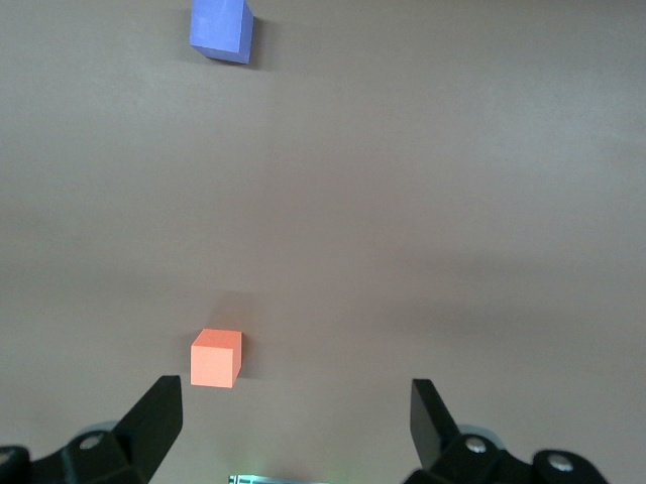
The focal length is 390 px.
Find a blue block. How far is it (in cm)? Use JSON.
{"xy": [220, 22], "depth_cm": 45.6}
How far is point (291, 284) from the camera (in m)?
0.59
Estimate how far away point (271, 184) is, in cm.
56.0
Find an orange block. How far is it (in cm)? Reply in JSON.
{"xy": [216, 350], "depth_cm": 55.7}
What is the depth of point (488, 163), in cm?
55.3
